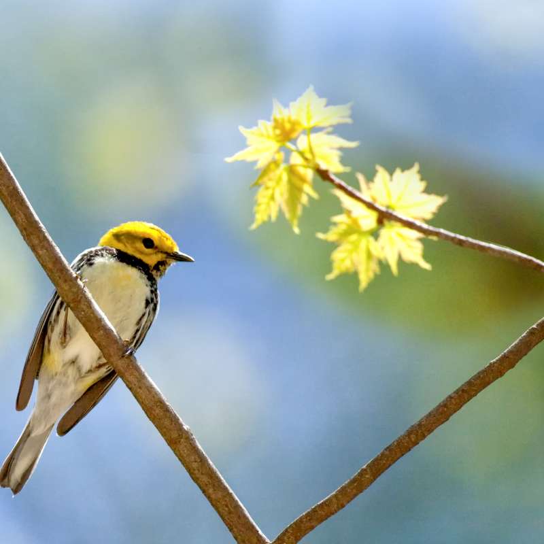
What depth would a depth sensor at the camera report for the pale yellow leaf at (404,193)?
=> ~0.399 m
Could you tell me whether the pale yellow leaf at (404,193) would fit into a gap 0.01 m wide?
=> no
